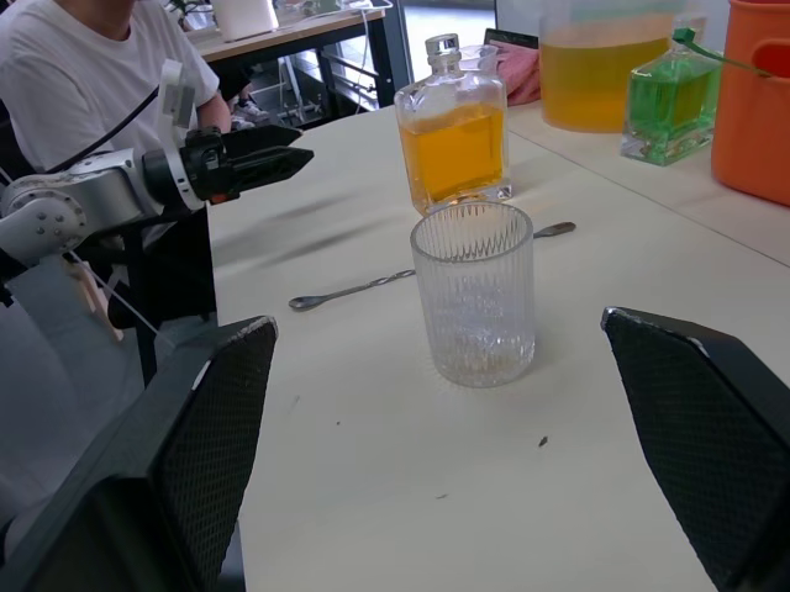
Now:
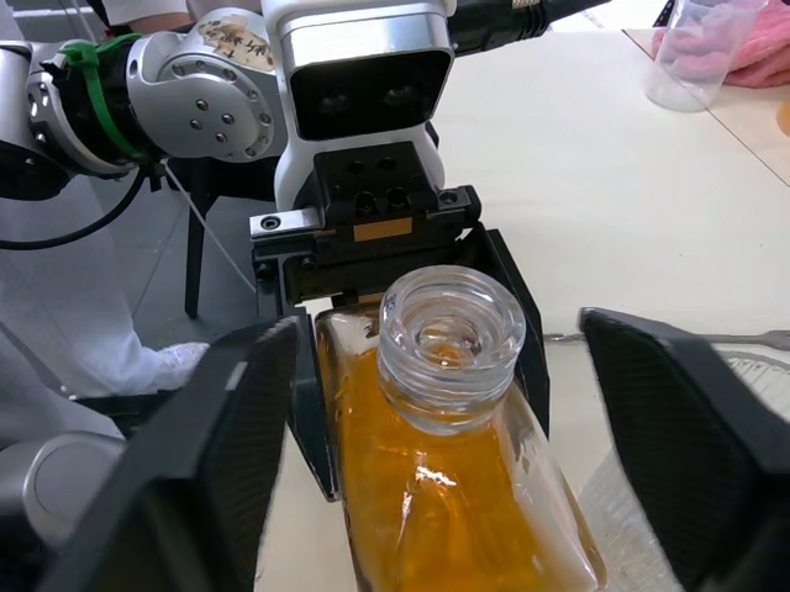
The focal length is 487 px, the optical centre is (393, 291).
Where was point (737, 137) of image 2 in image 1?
[517, 134]
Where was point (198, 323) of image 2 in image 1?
hidden
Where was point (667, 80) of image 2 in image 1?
hidden
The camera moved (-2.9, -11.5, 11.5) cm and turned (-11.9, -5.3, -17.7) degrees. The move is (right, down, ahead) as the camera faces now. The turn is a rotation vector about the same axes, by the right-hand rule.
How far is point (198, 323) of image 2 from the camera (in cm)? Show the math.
In image 1: hidden, so can't triangulate
Estimated depth ≈ 126.0 cm
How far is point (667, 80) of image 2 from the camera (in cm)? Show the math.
In image 1: hidden, so can't triangulate
Estimated depth ≈ 45.5 cm
